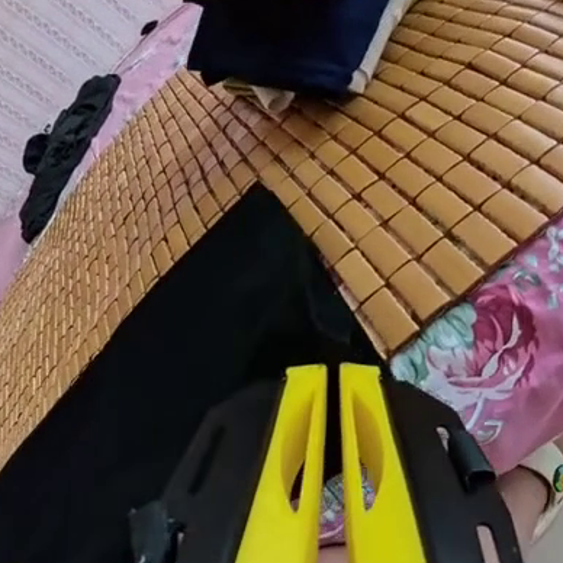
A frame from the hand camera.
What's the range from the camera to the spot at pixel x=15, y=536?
roughly 448 mm
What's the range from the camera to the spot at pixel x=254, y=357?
roughly 308 mm
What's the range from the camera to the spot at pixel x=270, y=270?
roughly 341 mm
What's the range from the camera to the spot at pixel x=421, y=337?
roughly 244 mm
